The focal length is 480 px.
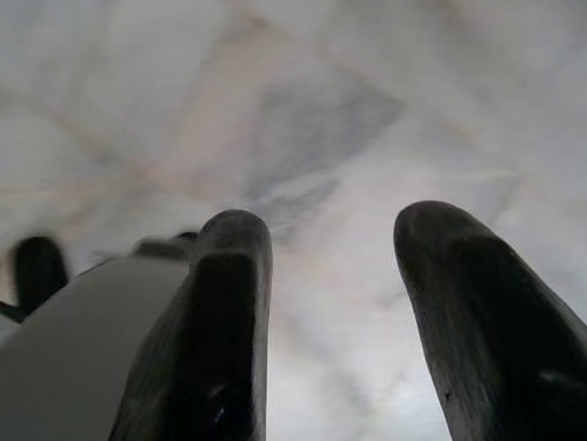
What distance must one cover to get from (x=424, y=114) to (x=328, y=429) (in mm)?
437

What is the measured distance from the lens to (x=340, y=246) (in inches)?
24.77

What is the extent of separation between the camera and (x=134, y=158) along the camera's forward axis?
60.6cm

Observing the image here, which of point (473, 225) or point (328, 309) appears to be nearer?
point (473, 225)

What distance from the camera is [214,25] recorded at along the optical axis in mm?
609

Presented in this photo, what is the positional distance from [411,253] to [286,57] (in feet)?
1.852

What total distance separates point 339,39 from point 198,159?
0.787 feet

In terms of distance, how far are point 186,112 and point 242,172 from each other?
106mm

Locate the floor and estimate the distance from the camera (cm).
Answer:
[346,82], 61.6 cm

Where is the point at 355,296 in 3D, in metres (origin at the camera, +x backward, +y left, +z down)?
(-0.635, -0.081, 0.100)

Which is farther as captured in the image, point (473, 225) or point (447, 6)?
point (447, 6)

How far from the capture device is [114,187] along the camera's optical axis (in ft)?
1.988

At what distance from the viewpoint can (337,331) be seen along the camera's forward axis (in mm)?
638

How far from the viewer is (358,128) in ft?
2.033

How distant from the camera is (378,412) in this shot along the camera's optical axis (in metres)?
0.647

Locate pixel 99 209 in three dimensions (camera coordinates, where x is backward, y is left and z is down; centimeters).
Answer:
(-60.6, 25.1, -1.4)

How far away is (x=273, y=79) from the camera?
61.2 centimetres
